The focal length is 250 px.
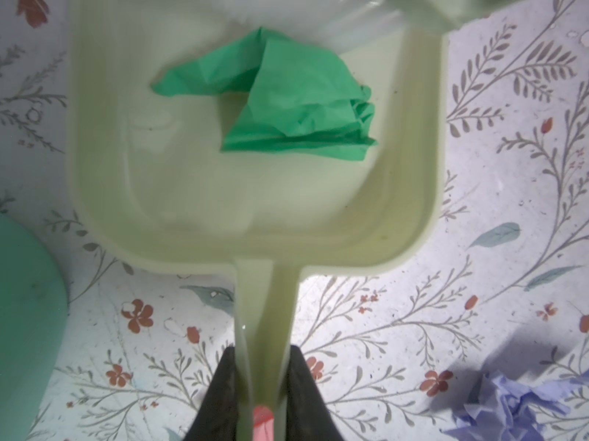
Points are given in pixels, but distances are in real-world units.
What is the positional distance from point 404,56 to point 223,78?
75 mm

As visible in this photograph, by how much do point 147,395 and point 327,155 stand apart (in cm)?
15.0

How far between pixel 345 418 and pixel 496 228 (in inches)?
5.03

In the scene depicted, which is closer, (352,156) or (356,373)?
(352,156)

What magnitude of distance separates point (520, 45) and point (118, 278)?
0.684ft

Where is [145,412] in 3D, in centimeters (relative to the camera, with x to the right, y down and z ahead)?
(-8.3, 10.1, 12.9)

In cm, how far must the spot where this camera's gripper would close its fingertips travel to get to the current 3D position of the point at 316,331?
4.9

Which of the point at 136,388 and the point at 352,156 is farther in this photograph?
the point at 136,388

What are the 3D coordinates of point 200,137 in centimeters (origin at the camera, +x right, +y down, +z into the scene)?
(-3.9, -3.2, 9.6)

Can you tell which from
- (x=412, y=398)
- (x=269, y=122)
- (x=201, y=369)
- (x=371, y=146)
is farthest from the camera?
(x=412, y=398)

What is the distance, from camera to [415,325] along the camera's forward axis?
0.145 metres

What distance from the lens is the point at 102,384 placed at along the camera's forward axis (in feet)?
0.397

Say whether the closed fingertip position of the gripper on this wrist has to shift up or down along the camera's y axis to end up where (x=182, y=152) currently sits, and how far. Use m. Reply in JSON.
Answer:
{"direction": "up", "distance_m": 0.076}

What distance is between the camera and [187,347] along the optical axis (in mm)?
125

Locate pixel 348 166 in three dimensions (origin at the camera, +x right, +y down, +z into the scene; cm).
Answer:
(2.2, -2.2, 10.9)

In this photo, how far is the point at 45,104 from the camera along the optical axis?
91mm

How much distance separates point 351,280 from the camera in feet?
0.436

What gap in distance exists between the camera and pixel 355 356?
0.469 feet

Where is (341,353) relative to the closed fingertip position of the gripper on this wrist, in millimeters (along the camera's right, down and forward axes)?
(38, 18, 48)

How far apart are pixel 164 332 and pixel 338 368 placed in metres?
0.096

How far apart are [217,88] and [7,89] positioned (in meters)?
0.091

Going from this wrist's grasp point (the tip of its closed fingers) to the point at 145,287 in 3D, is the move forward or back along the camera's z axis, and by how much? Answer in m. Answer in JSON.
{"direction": "forward", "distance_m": 0.021}

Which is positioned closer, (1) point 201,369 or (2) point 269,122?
(2) point 269,122

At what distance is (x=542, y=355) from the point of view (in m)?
0.163

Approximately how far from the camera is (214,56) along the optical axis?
79 mm

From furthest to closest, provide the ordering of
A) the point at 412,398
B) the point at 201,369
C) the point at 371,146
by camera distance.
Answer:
the point at 412,398
the point at 201,369
the point at 371,146

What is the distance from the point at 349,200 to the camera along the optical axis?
11.1 cm
